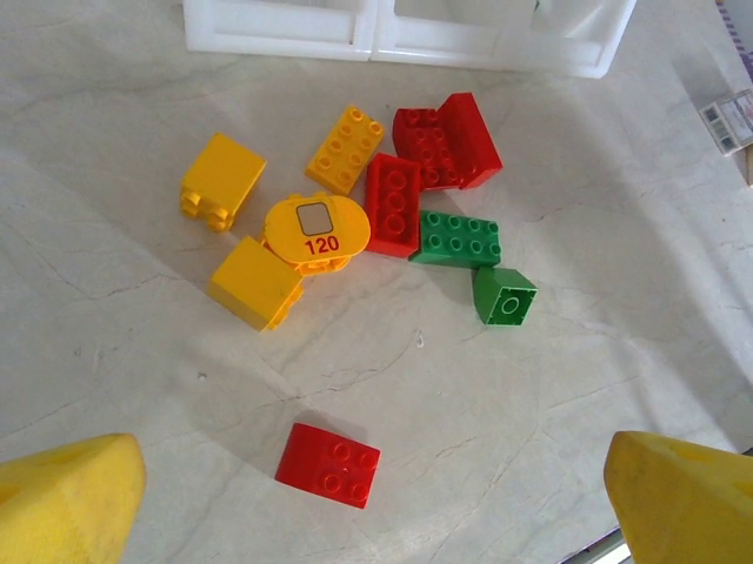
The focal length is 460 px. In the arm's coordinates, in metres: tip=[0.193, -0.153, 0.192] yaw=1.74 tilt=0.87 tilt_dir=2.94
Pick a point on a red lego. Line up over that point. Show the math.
Red lego: at (322, 463)
Spot straight below the gripper: (238, 451)
Offset right in the picture ≈ 0.043 m
Offset up in the picture ≈ -0.006 m
Picture right, in the arm's axes = (cos(yaw), sin(yaw)) = (cos(1.74), sin(1.74)) = (-0.168, 0.986)
Picture up, in the arm's axes = (-sin(yaw), cos(yaw)) = (-0.986, -0.168)
Move = offset right × picture right + offset up × picture up = 0.043 × (-0.168, 0.986) + (-0.006) × (-0.986, -0.168) = (-0.001, 0.043) m
Goal = tip + move = (0.193, -0.153) + (-0.001, 0.043) = (0.192, -0.110) m
Length of the move = √((-0.001)² + 0.043²) = 0.043 m
Lined up before the move (within 0.02 m)? 0.043 ≥ 0.02, so no
